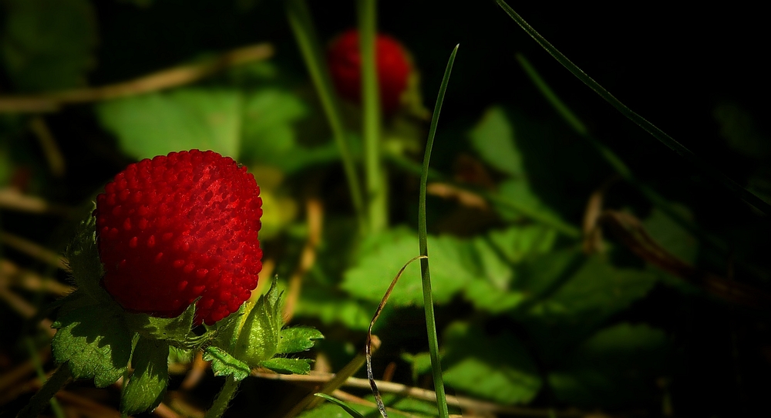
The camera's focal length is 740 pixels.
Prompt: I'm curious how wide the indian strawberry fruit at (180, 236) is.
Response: 1.2 centimeters

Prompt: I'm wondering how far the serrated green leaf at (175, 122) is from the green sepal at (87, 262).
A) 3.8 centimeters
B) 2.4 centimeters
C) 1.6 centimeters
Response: A

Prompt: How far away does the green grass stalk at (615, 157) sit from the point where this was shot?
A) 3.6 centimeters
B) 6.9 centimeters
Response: B

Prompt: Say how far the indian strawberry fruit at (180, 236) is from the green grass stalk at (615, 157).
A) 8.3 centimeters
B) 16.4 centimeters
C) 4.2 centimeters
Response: C

